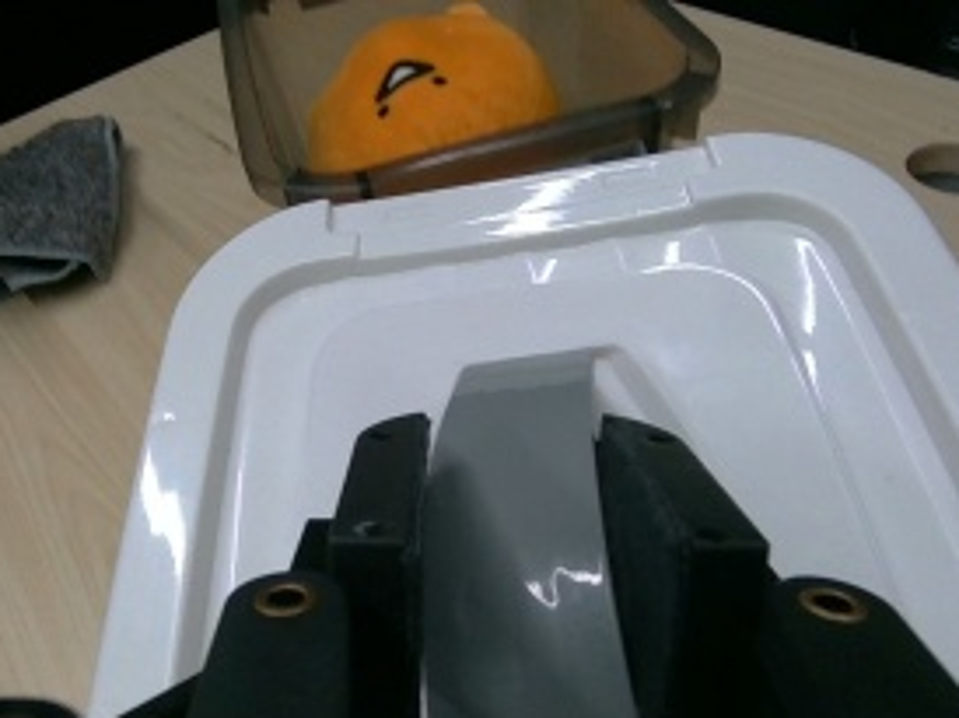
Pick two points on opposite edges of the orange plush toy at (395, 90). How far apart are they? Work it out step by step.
Actual size ≈ 10.6 cm
Opposite edges: (312, 113), (535, 52)
Size in pixels = √((535 - 312)² + (113 - 52)²) = 231 px
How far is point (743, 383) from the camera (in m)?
0.138
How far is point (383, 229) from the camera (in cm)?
17.9
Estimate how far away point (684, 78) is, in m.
0.244
